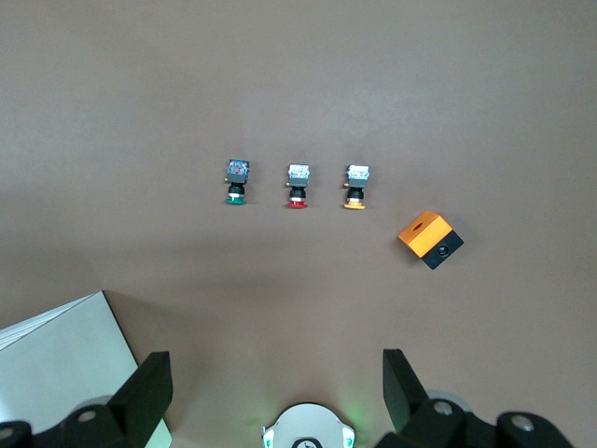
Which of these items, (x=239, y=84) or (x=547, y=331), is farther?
(x=547, y=331)

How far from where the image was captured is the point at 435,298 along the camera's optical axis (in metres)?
0.700

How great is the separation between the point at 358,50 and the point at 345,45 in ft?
0.081

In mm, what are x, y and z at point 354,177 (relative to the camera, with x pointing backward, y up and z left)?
(-640, 84, -95)

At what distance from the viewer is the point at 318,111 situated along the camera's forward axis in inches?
25.43

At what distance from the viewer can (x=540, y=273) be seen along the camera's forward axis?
2.252 ft

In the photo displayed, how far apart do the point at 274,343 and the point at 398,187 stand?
15.34 inches

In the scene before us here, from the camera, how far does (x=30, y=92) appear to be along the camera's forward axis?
652 millimetres

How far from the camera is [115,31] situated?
2.068 feet

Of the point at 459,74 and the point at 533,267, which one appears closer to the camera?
the point at 459,74

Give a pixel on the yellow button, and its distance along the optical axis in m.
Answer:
(354, 187), 0.643 m

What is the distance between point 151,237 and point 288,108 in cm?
35.6

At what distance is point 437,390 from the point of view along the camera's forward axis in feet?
2.408

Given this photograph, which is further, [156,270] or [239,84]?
[156,270]

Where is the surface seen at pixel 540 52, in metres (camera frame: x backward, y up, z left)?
(-0.618, 0.299, -0.415)

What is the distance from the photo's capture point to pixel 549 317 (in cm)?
70.1

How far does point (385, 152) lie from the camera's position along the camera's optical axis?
0.655 metres

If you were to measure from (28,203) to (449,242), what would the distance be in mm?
780
